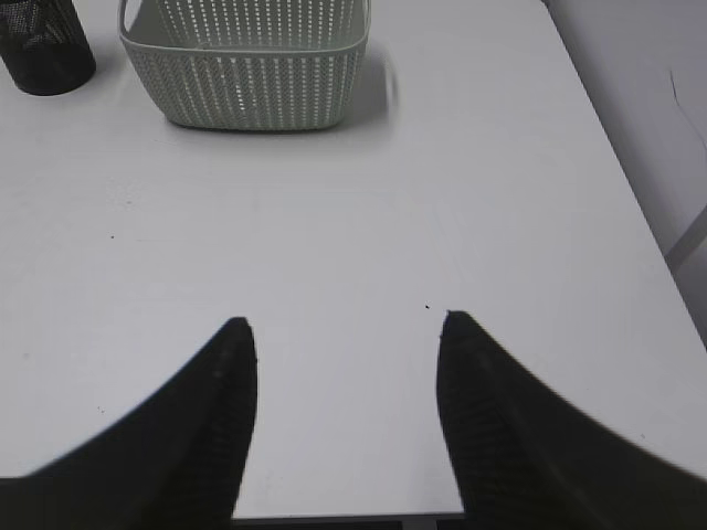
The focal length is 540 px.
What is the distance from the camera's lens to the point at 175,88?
44.9cm

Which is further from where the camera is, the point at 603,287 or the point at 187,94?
the point at 187,94

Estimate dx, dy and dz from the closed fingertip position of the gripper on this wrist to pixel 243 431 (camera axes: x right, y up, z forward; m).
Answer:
(-0.021, -0.011, -0.015)

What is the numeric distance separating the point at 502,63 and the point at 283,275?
1.117 ft

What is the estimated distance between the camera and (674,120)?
0.471 metres

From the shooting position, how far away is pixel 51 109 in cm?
50.5

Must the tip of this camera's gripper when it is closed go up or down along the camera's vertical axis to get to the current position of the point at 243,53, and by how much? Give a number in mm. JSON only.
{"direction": "up", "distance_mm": 171}

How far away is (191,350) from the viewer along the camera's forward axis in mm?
358

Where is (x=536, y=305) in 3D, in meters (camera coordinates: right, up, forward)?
(0.128, -0.043, 0.387)

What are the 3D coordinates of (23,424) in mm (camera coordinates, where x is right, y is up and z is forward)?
(-198, -107, 327)

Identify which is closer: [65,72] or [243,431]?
[243,431]

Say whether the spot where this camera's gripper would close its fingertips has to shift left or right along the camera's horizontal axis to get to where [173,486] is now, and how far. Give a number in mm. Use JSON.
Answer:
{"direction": "left", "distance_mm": 21}

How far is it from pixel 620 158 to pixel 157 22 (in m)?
0.451

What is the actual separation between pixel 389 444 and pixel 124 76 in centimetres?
43.4

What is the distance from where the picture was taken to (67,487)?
0.062m

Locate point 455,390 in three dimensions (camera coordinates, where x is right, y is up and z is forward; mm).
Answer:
(20, -28, 106)

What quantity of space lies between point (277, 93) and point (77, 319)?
228 mm

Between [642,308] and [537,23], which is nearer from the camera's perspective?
[642,308]

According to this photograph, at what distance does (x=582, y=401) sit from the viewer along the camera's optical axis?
0.345 meters

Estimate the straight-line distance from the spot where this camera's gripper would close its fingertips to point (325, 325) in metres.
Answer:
0.254

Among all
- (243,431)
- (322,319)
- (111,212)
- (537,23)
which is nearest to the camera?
(243,431)

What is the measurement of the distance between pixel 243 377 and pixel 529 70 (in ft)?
1.770

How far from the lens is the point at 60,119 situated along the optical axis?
497 millimetres

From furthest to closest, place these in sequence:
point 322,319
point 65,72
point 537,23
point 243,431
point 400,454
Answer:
point 537,23, point 65,72, point 322,319, point 400,454, point 243,431

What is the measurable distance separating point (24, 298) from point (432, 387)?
28.6 cm

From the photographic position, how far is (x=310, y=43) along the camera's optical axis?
56.7cm

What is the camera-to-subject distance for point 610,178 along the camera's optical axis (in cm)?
46.7
